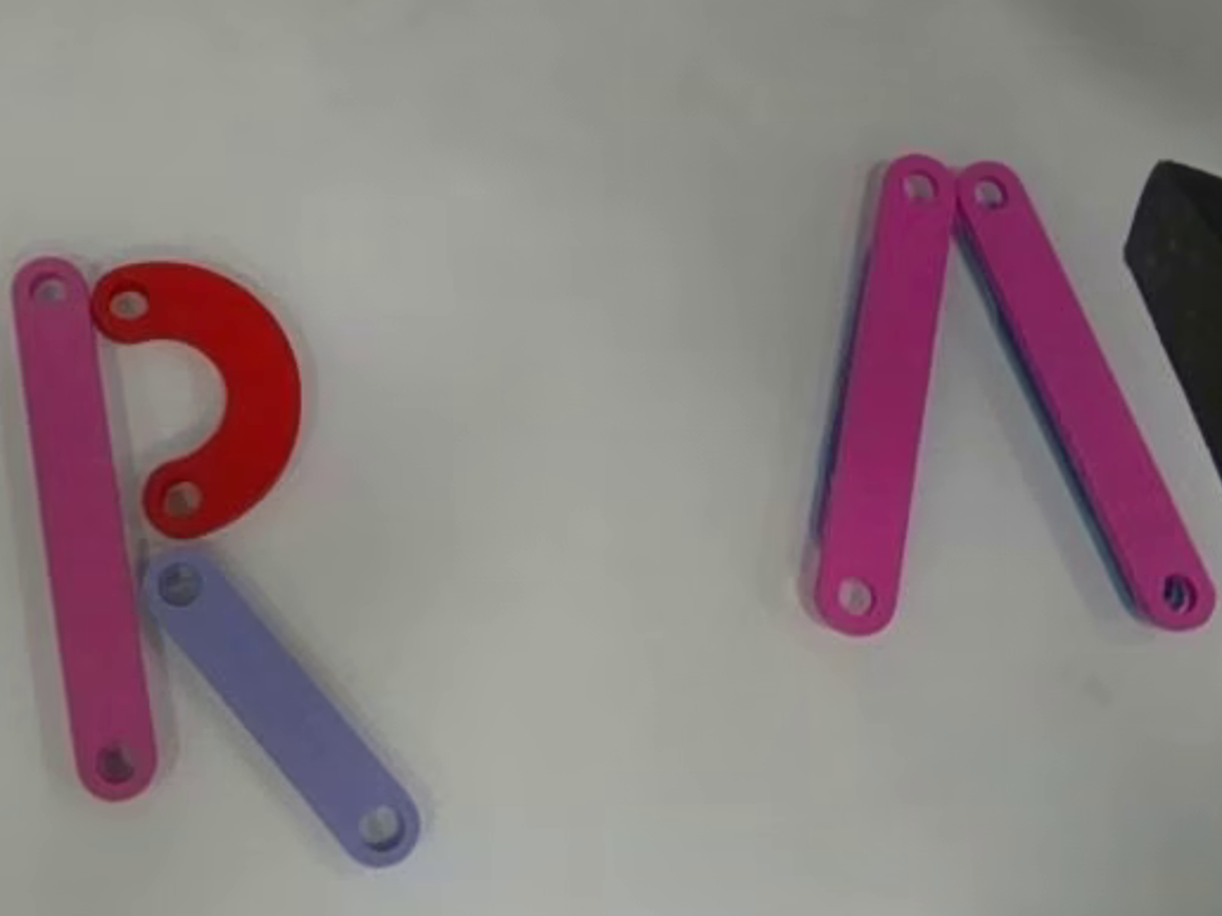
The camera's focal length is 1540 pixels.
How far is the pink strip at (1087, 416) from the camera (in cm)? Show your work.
Actual size ≈ 13.2 cm
Endpoints: (971, 166), (1188, 631)
Size in pixels = √((1188 − 971)² + (631 − 166)²) = 513 px
Distance from the camera = focal length × actual size ÷ size in pixels = 1540 × 13.2 ÷ 513 = 39.6 cm
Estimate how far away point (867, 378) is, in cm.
39.1
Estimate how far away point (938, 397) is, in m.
0.41
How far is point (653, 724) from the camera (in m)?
0.36
